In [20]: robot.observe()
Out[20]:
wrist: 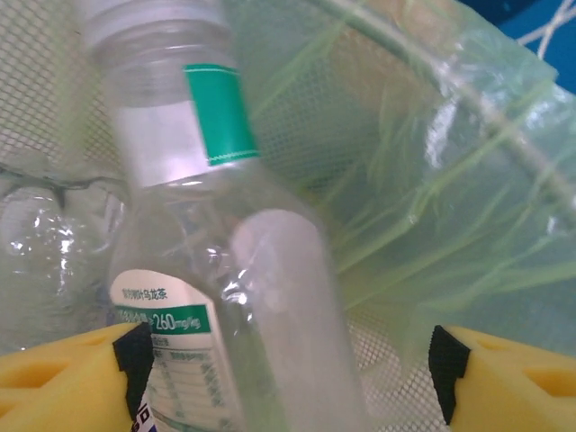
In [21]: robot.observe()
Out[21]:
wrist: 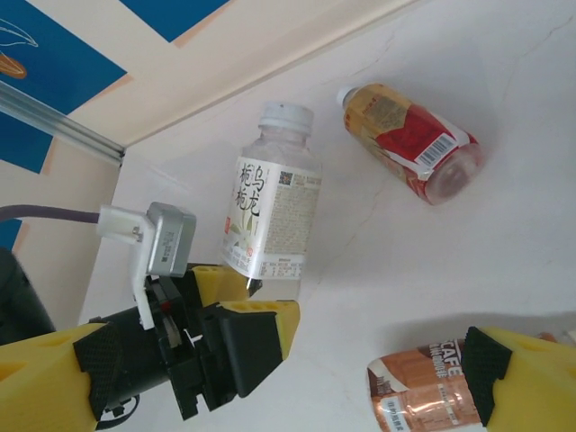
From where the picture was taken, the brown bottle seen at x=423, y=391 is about 25.2 cm away.
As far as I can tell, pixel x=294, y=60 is 58.2 cm from the camera.
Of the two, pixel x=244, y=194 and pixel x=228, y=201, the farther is pixel x=228, y=201.
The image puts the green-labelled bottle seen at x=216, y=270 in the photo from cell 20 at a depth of 8.5 cm.
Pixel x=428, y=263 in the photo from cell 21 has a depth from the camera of 33.8 cm.
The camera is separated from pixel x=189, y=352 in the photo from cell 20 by 8.7 cm.
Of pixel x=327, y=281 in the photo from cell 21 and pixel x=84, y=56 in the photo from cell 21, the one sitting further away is pixel x=84, y=56 in the photo from cell 21.
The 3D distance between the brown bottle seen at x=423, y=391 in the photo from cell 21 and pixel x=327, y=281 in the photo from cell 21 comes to 16.3 cm.
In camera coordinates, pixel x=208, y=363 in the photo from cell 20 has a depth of 8.7 cm.
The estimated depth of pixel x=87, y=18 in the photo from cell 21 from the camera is 54.5 cm.
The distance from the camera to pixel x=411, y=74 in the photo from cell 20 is 11.4 cm.
